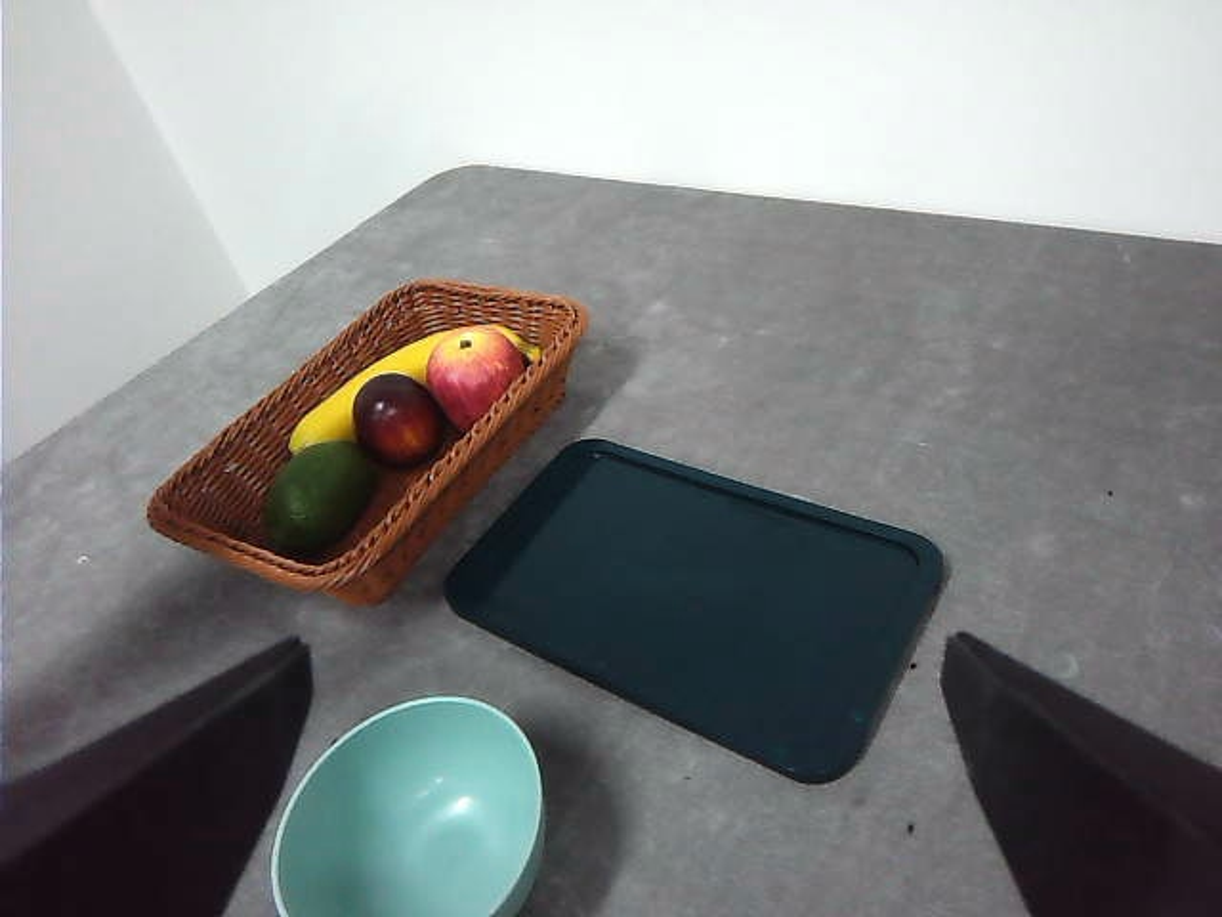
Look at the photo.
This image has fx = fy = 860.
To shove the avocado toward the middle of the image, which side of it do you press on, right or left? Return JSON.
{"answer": "left"}
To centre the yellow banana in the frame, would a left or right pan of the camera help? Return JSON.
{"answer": "left"}
